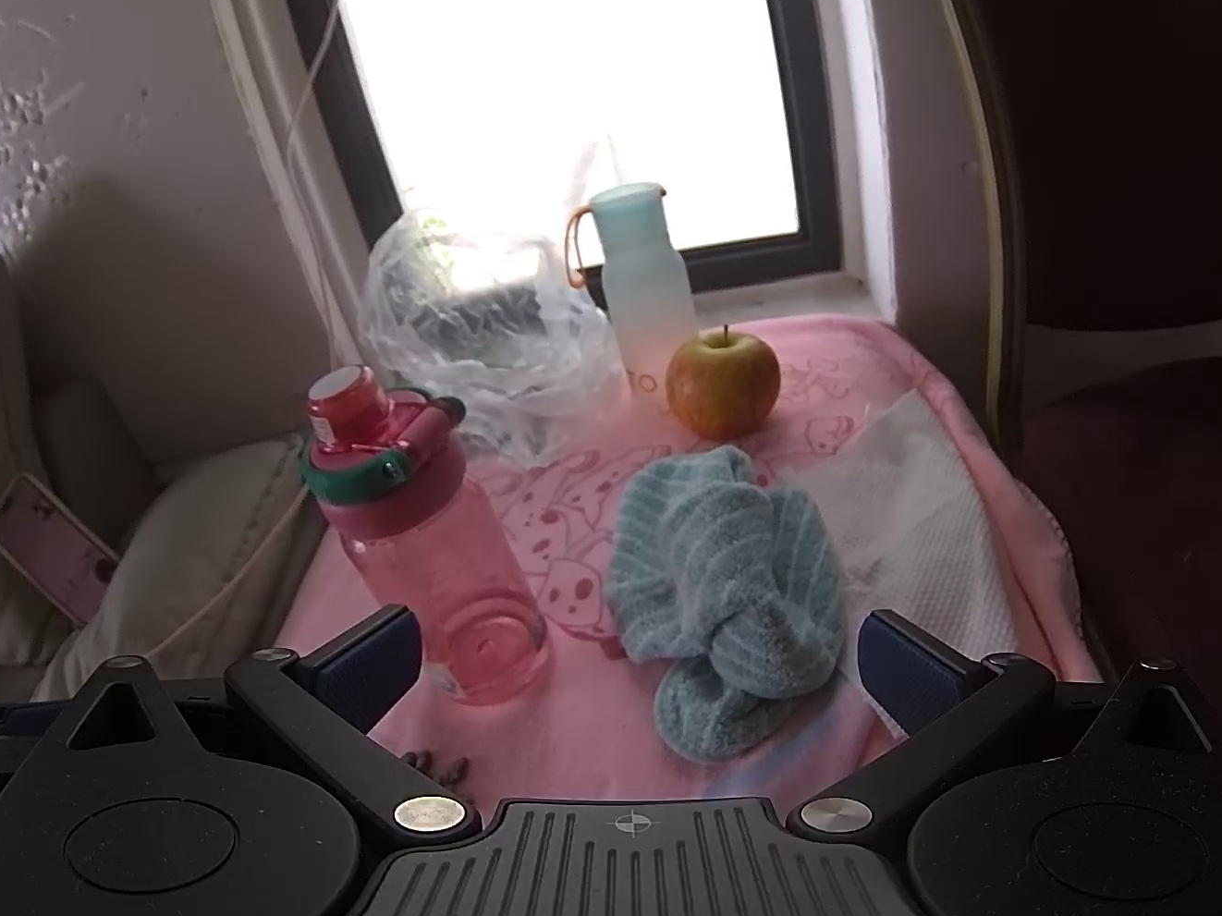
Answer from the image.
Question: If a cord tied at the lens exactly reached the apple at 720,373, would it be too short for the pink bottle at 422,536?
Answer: no

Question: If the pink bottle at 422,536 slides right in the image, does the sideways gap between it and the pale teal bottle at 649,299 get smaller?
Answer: yes

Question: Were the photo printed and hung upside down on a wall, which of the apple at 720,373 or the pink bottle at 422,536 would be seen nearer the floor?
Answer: the apple

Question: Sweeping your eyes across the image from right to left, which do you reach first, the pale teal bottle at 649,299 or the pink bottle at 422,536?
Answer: the pale teal bottle

